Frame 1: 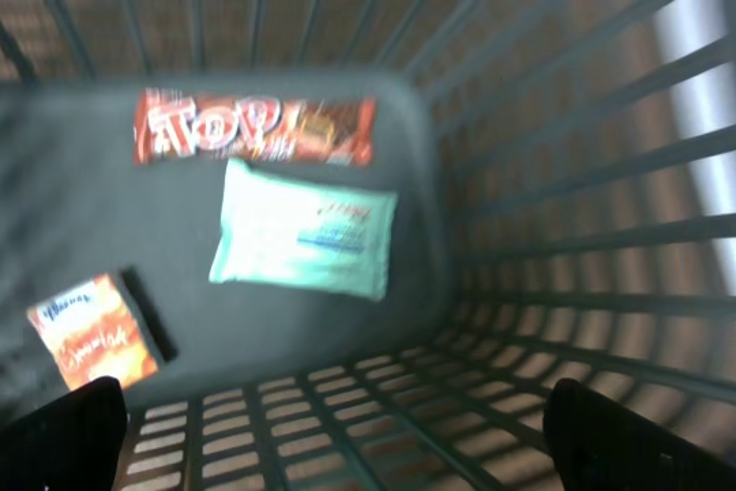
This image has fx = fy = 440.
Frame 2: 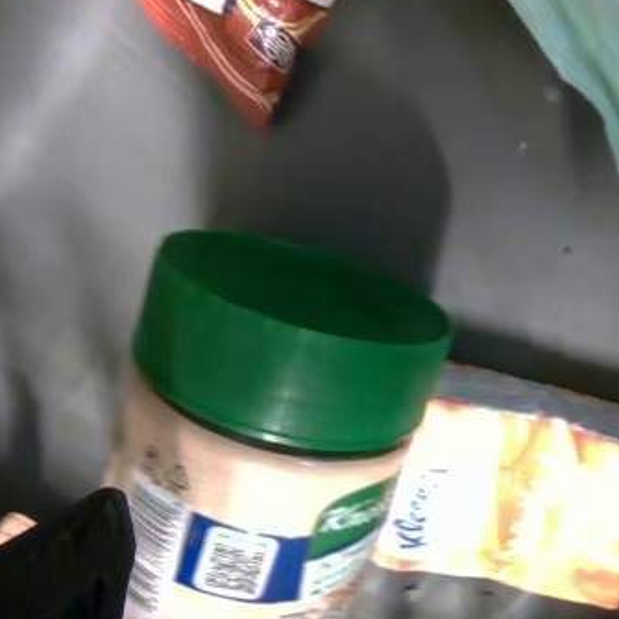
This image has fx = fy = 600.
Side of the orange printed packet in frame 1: left.
